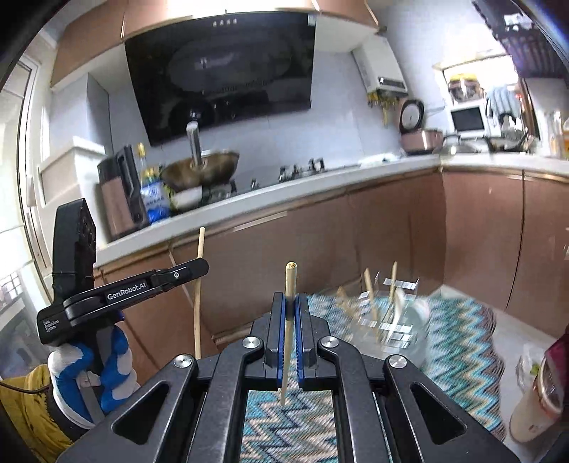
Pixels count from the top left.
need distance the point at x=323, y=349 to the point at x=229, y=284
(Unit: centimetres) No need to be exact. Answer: 58cm.
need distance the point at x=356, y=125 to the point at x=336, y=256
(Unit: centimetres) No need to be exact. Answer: 100cm.
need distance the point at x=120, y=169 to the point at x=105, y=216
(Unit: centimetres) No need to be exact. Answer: 16cm.
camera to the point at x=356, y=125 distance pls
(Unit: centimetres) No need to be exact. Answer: 124cm.
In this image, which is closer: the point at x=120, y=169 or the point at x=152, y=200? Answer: The point at x=120, y=169.
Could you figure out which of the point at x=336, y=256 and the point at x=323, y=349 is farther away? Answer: The point at x=336, y=256.
